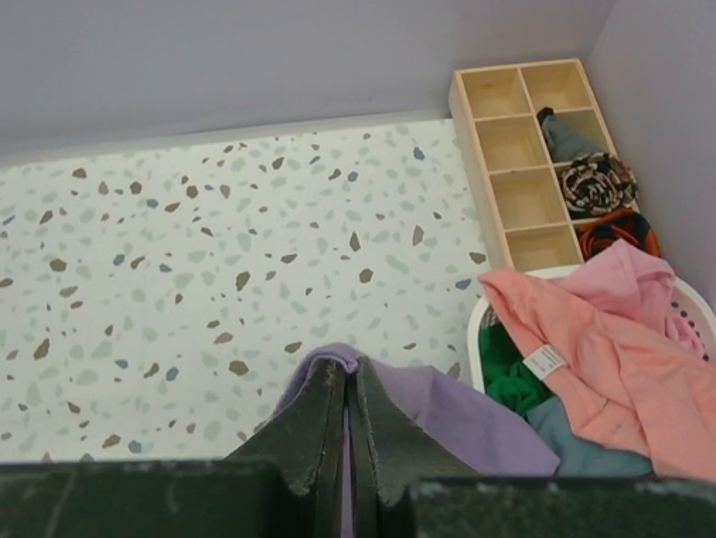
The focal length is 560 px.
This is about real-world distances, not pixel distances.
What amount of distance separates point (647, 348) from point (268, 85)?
1.663 ft

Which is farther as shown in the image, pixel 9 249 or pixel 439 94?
pixel 439 94

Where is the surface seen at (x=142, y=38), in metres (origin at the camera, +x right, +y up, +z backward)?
(-0.231, 0.246, -0.603)

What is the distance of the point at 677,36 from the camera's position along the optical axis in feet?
1.811

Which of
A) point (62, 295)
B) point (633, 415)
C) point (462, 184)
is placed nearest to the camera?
point (633, 415)

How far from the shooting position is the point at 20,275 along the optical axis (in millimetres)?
635

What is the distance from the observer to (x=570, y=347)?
1.628 feet

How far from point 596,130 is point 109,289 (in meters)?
0.596

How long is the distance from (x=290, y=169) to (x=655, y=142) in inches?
16.24

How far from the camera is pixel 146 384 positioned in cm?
58.0

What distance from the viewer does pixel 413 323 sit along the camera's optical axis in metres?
0.613

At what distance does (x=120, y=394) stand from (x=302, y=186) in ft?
1.038

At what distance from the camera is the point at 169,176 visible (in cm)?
69.5

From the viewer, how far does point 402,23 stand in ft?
2.080

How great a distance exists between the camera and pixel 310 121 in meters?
0.736

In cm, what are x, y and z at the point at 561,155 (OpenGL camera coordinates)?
(23.4, 13.1, -65.0)

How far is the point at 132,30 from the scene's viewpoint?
0.592 metres

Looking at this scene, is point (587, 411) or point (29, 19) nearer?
point (587, 411)

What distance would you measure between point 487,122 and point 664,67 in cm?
18.7

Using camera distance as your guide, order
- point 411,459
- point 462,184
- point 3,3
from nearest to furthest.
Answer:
point 411,459
point 3,3
point 462,184

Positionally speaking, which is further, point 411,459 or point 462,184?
point 462,184

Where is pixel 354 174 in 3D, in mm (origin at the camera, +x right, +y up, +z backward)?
(-5, 116, -697)

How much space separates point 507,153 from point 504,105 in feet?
0.242
